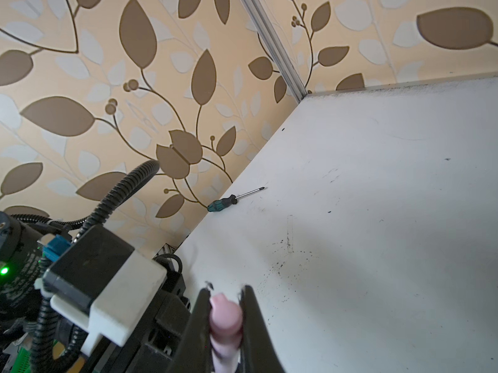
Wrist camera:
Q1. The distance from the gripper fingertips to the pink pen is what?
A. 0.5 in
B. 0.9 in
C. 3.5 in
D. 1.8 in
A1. B.

